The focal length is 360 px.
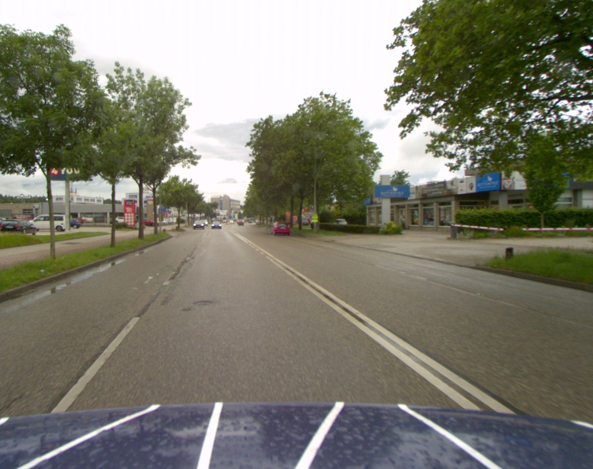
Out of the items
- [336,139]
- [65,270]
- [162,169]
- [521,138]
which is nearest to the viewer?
[65,270]

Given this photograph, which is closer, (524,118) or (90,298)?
(90,298)

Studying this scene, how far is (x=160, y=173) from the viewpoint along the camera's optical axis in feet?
95.4

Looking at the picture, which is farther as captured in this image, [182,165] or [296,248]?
[182,165]

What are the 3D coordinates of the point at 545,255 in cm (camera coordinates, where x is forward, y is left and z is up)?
(1392, -789, -67)

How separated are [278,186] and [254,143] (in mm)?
6506

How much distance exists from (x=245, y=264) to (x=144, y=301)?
19.7 ft

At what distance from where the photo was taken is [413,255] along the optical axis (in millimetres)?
18530

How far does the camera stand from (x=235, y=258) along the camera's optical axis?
14.8 m

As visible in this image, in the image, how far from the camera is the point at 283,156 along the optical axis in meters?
36.4

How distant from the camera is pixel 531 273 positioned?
12014mm

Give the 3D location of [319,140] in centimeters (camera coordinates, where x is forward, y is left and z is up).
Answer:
(3544, -180, 901)

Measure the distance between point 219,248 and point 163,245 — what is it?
19.1 feet

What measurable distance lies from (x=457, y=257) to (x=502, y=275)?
478 centimetres

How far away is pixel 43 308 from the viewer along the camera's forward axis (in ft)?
20.7

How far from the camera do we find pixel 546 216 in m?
27.9

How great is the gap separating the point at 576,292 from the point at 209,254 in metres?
12.4

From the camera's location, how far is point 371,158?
40.3 meters

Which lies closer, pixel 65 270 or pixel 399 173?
pixel 65 270

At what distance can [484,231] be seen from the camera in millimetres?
27169

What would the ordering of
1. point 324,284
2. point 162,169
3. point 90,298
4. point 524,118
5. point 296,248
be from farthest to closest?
point 162,169 > point 296,248 > point 524,118 > point 324,284 > point 90,298

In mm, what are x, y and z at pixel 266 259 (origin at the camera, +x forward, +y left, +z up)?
(14424, 1351, -1010)

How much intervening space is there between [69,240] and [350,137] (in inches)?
1068
